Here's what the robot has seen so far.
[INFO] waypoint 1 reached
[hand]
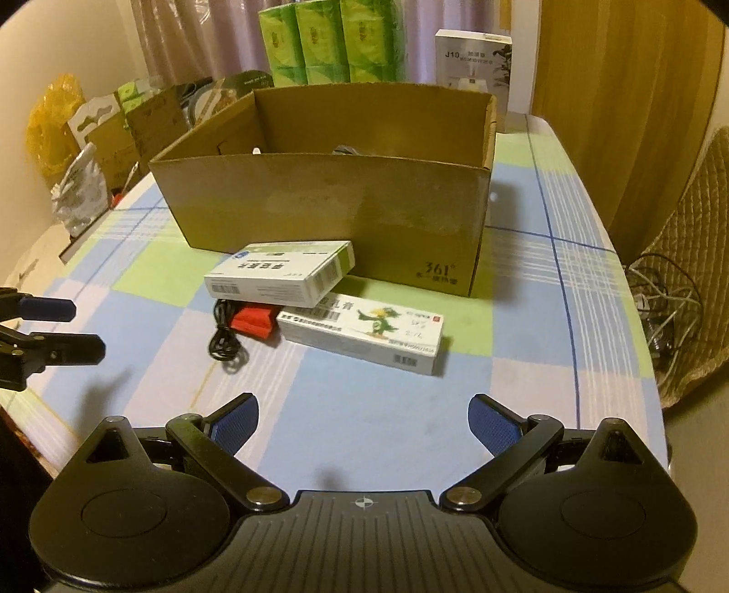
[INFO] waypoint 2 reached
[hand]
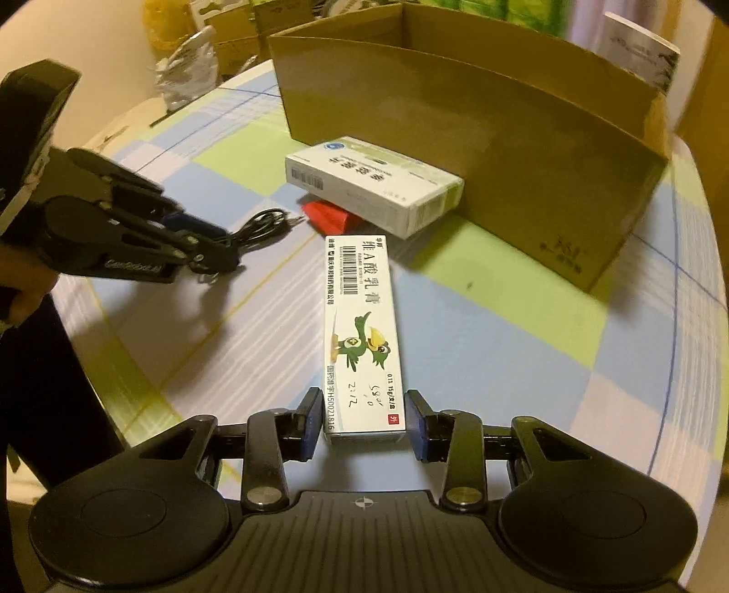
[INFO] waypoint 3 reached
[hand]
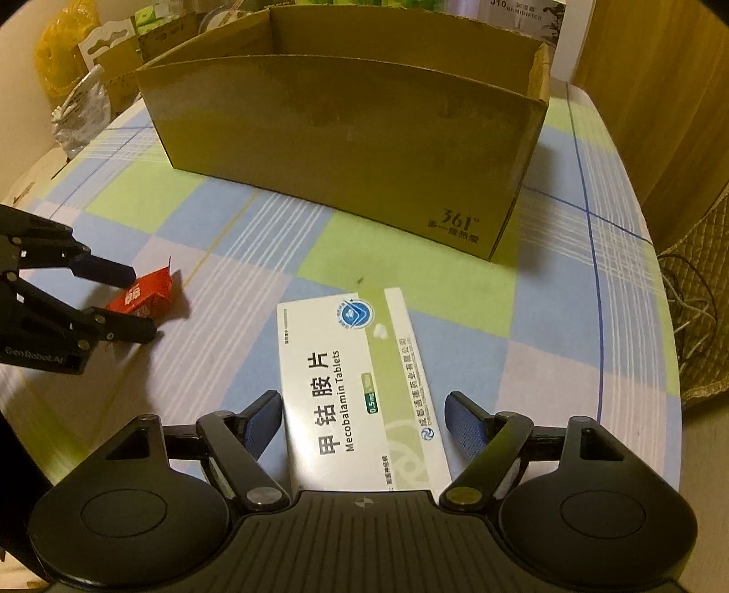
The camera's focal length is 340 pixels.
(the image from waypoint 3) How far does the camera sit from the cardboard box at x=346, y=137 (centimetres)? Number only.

19.5

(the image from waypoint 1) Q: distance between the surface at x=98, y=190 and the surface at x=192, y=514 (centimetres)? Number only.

138.7

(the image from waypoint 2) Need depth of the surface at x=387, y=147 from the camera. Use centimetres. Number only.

25.9

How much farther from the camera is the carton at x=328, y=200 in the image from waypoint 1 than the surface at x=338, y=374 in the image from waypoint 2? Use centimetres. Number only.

11.1

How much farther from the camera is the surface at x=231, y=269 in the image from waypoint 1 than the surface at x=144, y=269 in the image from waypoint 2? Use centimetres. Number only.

12.9

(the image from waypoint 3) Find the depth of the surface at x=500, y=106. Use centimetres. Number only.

13.7

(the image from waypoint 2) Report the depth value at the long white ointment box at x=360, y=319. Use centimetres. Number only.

17.6

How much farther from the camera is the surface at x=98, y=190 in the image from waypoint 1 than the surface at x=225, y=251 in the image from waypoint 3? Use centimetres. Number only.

67.3

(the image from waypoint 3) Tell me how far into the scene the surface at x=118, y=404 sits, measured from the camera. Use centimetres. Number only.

17.3

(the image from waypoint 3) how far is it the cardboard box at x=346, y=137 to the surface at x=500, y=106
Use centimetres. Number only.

9.9

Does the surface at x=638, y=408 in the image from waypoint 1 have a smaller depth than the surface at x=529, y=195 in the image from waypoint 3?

Yep

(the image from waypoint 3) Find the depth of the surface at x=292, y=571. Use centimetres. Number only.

3.8

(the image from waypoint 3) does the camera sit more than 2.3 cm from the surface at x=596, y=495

Yep

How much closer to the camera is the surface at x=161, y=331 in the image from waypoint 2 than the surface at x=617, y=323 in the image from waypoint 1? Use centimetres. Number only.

4.6

